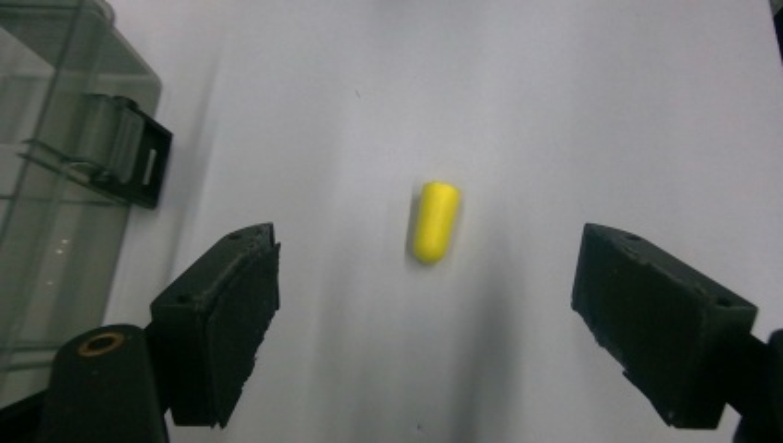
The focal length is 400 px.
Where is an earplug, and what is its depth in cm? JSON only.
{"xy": [436, 220], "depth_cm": 12.5}
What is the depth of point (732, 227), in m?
0.136
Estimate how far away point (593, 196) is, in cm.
13.9
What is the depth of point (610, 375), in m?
0.124
